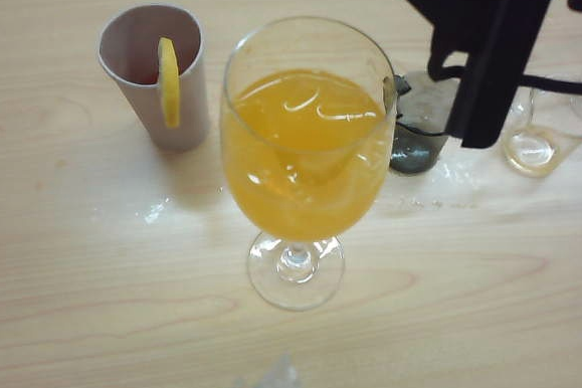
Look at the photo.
Q1. Length of the beige cylindrical cup at (131, 35) (longest side)? In inches, please. Answer in a sentence.
A1. In the real world, the longest dimension of the beige cylindrical cup at (131, 35) is about 4.1 in.

Q2. Give your best guess for how wide the beige cylindrical cup at (131, 35) is. In inches, please. Answer in a sentence.
A2. A grasp on the beige cylindrical cup at (131, 35) requires a jaw opening of about 2.3 in.

Q3. Which one is farther, camera-wise: the lemon slice at (169, 69) or the beige cylindrical cup at (131, 35)? Answer in a sentence.
A3. Ranking the lemon slice at (169, 69) and the beige cylindrical cup at (131, 35) by depth, the farther comes out as the beige cylindrical cup.

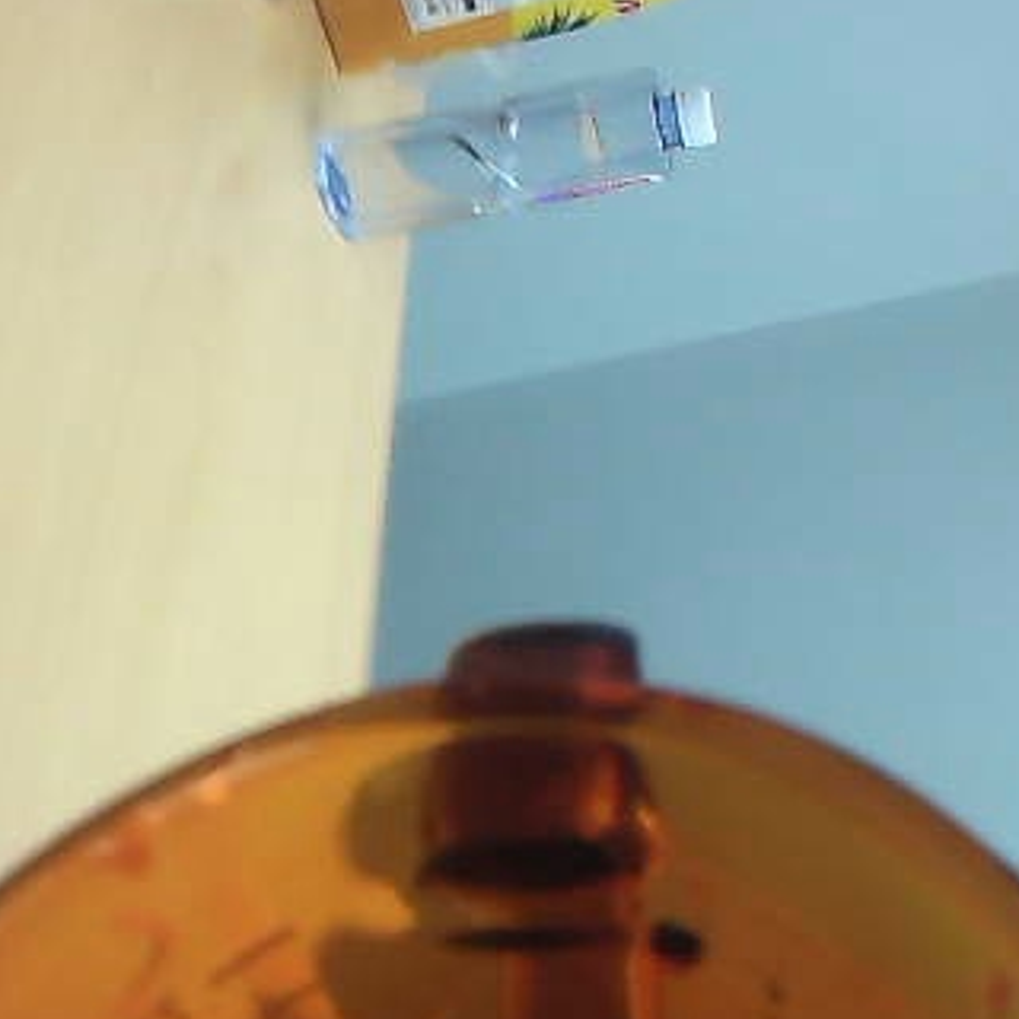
Q4. Length of the bottle at (590, 138) (longest side)? In inches, please. Answer in a sentence.
A4. In the real world, the longest dimension of the bottle at (590, 138) is about 9.1 in.

Q5. Give your best guess for how wide the bottle at (590, 138) is. In inches, please. Answer in a sentence.
A5. A grasp on the bottle at (590, 138) requires a jaw opening of about 2.3 in.

